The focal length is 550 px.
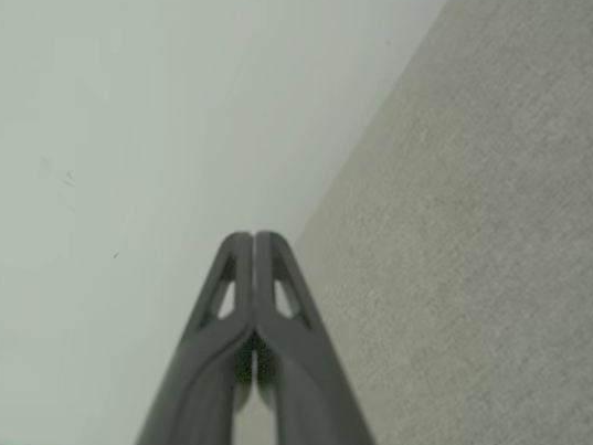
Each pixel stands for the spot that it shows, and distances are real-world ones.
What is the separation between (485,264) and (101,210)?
0.579 m

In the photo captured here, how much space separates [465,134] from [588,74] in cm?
7.4

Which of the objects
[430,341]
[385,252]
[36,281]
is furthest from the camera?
[36,281]

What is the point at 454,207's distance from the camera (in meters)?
0.276

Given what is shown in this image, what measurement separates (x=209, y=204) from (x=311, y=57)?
0.759 feet

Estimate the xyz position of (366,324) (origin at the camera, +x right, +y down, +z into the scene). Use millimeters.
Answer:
(39, 58, 319)

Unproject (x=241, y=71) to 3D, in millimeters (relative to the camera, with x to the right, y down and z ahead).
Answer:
(-63, -170, 595)

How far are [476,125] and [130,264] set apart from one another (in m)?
0.589

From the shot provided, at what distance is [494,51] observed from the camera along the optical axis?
293 millimetres

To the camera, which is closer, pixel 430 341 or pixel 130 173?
pixel 430 341

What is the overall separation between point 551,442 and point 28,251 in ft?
2.398

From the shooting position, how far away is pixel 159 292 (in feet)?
2.594

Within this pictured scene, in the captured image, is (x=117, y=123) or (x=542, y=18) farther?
(x=117, y=123)

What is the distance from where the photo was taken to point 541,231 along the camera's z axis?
21.8 centimetres

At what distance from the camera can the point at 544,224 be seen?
0.714ft

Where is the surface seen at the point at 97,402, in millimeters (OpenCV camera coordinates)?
(-365, 329, 961)

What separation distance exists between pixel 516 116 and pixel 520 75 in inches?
0.91

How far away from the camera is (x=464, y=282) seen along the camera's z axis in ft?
0.821

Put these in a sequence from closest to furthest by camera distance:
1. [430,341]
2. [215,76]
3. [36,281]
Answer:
[430,341] < [215,76] < [36,281]

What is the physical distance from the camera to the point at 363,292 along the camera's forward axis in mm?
336

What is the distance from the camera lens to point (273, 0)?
55.1 centimetres

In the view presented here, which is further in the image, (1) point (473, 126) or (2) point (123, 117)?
(2) point (123, 117)

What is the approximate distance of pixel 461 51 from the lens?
1.087ft
